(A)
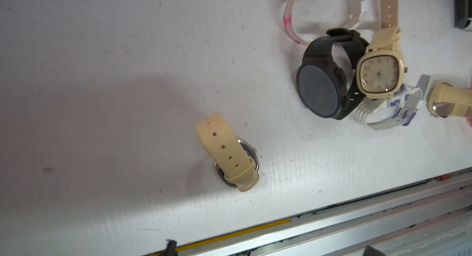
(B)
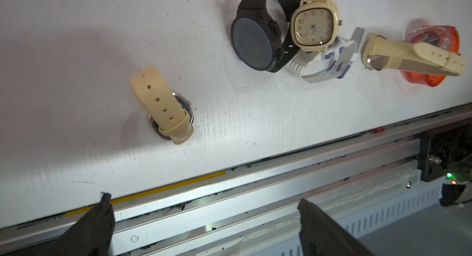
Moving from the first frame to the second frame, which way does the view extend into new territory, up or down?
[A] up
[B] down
B
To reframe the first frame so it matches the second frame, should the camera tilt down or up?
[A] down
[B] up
A
